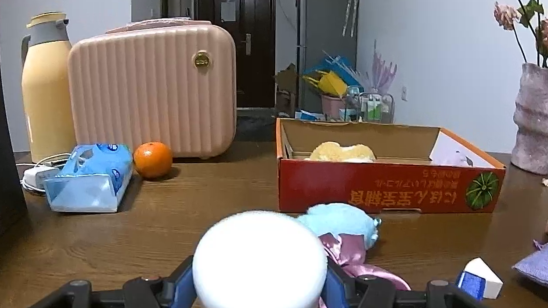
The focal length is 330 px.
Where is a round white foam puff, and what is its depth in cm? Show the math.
Pixel: (258, 276)
Edge pixels: (193, 260), (319, 297)
Apparent size = sqrt((319 - 193)^2 + (297 - 260)^2) = 131 px
Physical size: about 5.1 cm
Distance = focal length * physical size / apparent size = 330 * 5.1 / 131 = 12.8 cm
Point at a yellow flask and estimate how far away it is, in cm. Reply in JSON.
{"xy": [44, 87], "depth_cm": 51.8}
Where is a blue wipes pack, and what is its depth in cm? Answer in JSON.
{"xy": [91, 179], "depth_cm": 37.9}
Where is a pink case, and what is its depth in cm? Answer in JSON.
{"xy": [152, 92], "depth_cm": 51.9}
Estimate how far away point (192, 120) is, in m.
0.54
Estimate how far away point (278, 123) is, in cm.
54.9
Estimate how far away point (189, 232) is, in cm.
36.5
